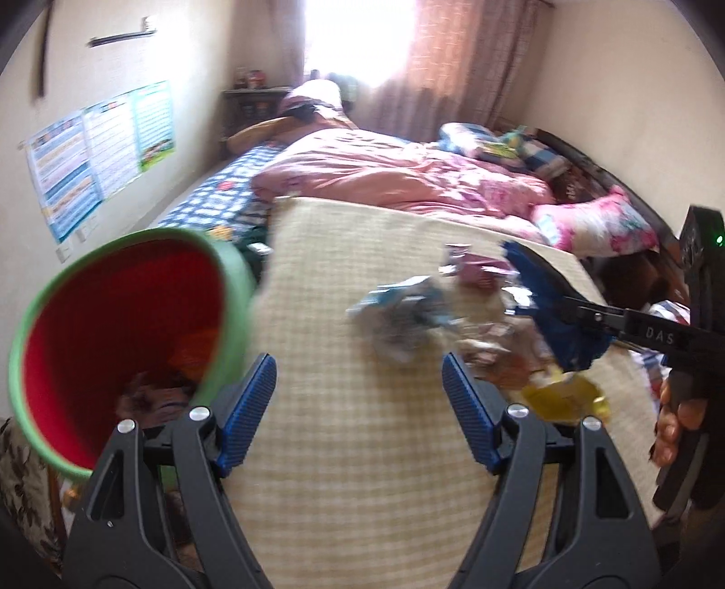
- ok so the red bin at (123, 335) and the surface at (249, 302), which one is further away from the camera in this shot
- The more distant is the red bin at (123, 335).
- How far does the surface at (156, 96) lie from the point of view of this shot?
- Estimated at 115.1 centimeters.
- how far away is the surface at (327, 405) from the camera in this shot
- 19.1 centimeters.
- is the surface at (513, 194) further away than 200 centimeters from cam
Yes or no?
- no
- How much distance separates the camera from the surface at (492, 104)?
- About 211.8 centimeters.
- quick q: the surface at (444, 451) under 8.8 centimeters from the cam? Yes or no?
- no
